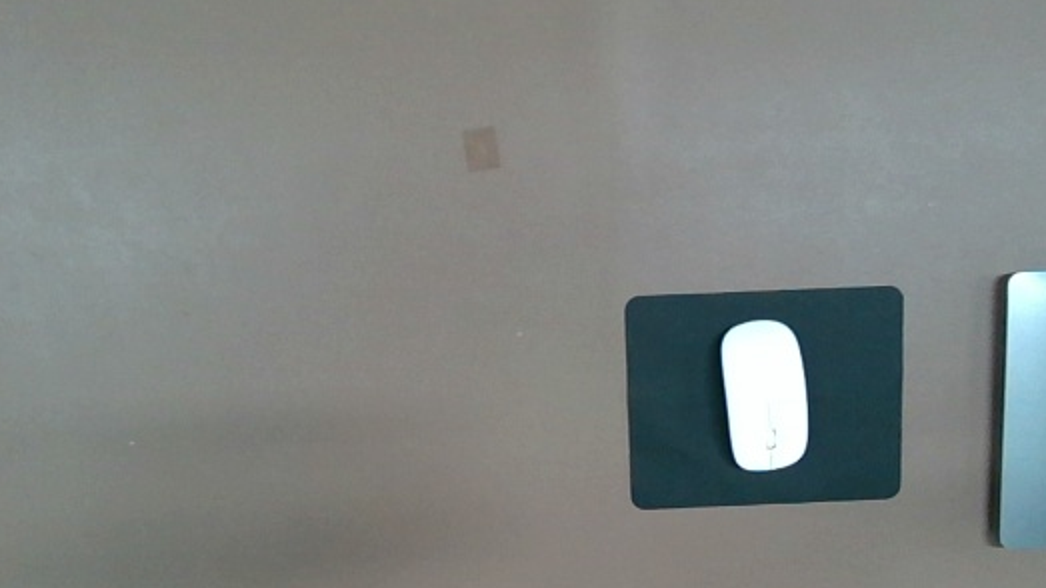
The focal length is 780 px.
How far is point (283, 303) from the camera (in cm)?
57.8
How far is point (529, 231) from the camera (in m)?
0.57
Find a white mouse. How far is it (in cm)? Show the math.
Location: (765, 375)
Edge pixels: (757, 320), (774, 469)
Span in pixels = sqrt((774 - 757)^2 + (469 - 320)^2) = 150 px
Physical span ≈ 11.3 cm
Depth = focal length * physical span / span in pixels = 780 * 11.3 / 150 = 58.8 cm
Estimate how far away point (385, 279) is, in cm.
57.5
